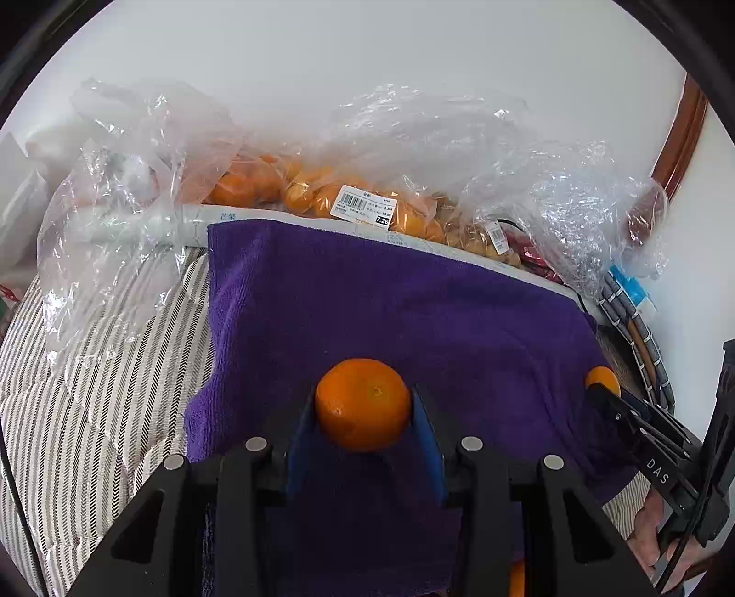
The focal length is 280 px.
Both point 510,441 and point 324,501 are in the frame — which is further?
point 510,441

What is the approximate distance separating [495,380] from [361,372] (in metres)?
0.127

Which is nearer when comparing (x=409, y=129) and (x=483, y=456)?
(x=483, y=456)

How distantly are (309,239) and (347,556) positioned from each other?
0.185 m

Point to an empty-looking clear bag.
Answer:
(106,238)

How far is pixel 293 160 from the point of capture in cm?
25.7

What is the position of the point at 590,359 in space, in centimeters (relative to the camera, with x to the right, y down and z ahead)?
(23.8, 4.4, 22.1)

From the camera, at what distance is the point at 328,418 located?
0.101m

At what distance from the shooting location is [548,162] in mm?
258

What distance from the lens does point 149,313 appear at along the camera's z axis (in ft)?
0.484

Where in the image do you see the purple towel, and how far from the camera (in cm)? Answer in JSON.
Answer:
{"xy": [368, 298], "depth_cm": 19.3}

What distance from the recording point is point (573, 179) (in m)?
0.245

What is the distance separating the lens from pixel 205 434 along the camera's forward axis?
0.293 feet

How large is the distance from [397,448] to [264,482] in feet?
0.297

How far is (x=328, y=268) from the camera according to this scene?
18.3 centimetres

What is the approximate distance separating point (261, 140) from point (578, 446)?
42.8 centimetres

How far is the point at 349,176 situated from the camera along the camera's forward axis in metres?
0.262

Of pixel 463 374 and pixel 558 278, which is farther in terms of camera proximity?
pixel 558 278

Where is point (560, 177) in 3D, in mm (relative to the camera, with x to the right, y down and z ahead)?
(249, -178, 258)
